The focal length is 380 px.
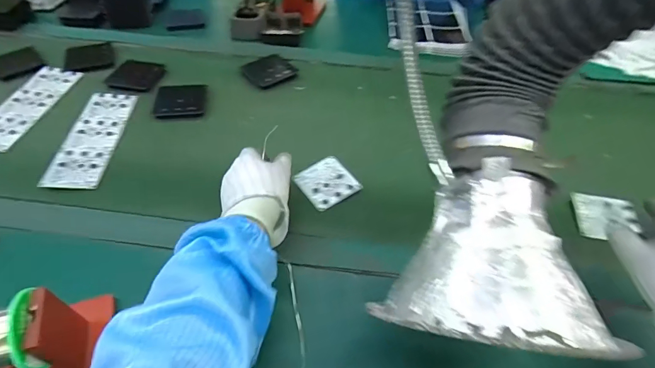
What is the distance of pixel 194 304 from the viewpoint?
272mm

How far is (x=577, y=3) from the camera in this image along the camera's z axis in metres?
0.240

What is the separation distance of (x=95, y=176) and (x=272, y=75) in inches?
13.35

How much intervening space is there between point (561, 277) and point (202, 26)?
0.870 meters

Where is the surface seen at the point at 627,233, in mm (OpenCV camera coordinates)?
(287, 47, 361)

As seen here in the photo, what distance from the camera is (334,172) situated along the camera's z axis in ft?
1.740

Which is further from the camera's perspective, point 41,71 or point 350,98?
point 41,71

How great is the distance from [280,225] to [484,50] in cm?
25.3

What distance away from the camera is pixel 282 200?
15.51 inches

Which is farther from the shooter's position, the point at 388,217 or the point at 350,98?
the point at 350,98

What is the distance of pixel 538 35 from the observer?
26.2 centimetres

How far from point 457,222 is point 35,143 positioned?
613mm

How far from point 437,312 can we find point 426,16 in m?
0.829

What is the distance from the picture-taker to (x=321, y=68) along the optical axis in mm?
727

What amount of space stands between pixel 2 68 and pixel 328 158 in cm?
63.0

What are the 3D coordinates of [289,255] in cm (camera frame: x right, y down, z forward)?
(-5.2, 9.8, 51.7)

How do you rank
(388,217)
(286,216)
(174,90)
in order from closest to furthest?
1. (286,216)
2. (388,217)
3. (174,90)

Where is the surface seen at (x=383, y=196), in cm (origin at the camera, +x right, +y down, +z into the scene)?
(7.5, 1.7, 50.4)

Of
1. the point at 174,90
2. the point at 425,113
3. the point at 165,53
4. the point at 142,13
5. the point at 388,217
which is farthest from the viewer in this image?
the point at 142,13

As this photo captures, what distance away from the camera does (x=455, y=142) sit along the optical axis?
1.007 ft

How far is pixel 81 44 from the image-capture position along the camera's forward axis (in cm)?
75.7

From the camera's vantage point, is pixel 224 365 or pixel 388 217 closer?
pixel 224 365

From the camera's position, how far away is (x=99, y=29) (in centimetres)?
80.5
